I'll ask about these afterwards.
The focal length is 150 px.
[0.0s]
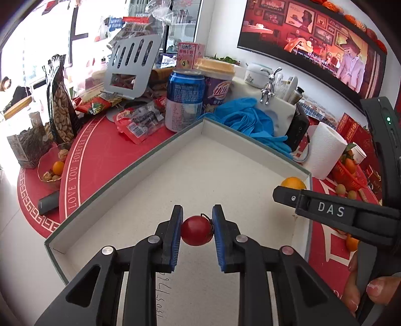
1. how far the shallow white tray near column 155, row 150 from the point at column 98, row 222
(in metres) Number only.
0.107
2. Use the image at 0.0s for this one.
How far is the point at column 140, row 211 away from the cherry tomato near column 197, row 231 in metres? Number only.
0.079
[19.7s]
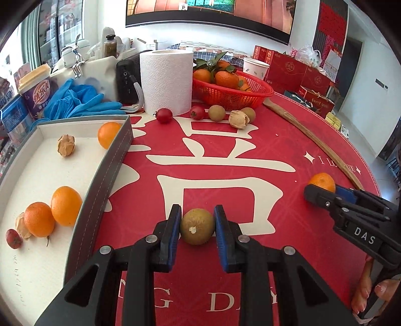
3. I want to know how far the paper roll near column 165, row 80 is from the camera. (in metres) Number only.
0.176
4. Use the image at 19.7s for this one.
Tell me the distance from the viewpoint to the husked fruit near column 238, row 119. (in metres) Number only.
0.200
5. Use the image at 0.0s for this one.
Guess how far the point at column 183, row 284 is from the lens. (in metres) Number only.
0.107
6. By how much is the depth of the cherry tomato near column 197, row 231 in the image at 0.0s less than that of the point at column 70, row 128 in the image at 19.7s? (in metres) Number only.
0.061
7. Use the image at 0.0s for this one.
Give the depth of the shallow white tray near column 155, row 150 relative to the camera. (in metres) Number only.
0.181
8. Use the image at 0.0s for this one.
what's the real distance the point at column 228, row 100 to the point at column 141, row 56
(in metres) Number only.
0.201
